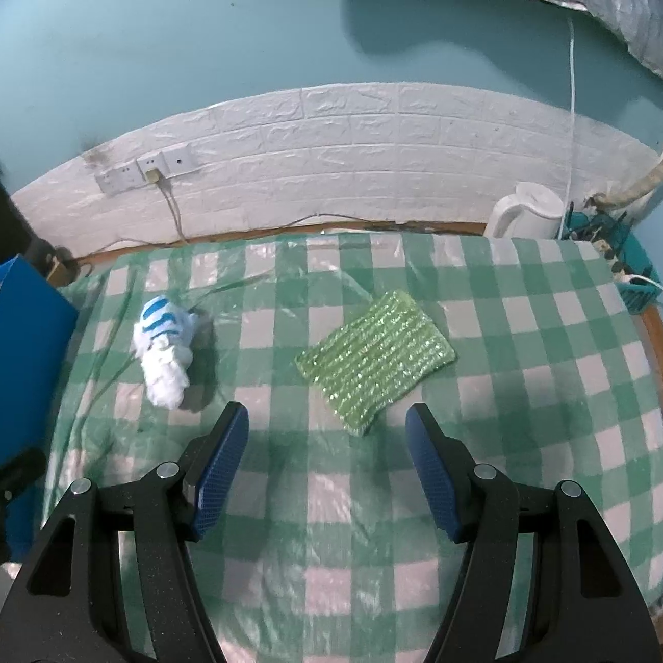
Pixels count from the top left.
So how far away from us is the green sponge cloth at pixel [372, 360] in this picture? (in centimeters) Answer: 23.4
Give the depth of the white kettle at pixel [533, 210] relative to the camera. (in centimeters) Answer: 49.4
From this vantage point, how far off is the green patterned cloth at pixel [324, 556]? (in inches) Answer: 6.8
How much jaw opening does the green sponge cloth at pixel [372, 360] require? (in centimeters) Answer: 6.9
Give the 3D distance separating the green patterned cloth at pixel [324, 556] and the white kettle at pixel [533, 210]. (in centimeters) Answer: 65.0
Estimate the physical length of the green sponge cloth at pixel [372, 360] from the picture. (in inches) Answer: 4.0
